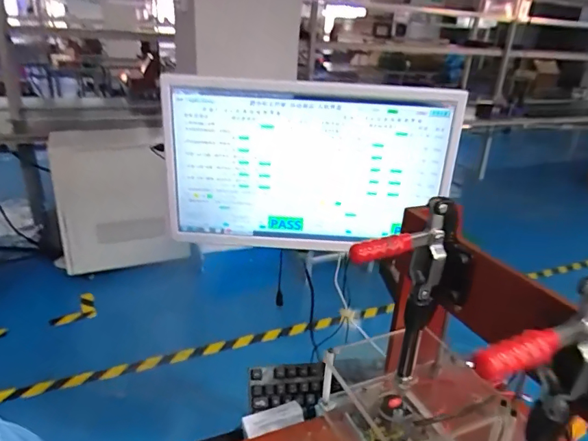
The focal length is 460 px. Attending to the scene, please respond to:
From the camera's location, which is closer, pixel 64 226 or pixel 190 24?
pixel 190 24

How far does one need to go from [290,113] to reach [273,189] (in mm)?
121

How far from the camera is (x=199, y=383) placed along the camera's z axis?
178.9 centimetres

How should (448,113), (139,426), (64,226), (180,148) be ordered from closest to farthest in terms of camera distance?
(448,113), (180,148), (139,426), (64,226)

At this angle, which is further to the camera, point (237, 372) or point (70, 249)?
point (70, 249)

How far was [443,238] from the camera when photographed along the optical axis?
0.42 metres

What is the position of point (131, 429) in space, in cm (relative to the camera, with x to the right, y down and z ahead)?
(-59.7, 76.9, 168.0)

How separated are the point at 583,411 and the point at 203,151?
0.55 m

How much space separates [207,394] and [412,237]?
5.040ft

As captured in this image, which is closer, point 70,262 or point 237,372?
point 237,372

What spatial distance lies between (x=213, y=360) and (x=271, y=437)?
1405 millimetres

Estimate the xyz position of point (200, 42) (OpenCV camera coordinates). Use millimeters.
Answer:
(-425, -808, 2071)

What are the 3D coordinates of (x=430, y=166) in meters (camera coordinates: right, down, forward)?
(0.201, -0.080, 0.675)

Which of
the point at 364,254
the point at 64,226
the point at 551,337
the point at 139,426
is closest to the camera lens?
the point at 551,337

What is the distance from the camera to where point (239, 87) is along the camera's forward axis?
0.67 meters

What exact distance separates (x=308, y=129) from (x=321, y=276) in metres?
1.49

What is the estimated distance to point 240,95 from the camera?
661 mm

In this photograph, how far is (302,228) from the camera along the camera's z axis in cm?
73.6

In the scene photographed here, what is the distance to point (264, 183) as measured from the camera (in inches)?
27.88

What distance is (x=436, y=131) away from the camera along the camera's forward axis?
2.121ft

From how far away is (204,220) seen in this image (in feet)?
2.42

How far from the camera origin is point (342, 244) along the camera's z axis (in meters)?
0.74

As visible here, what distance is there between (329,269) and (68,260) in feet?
4.52
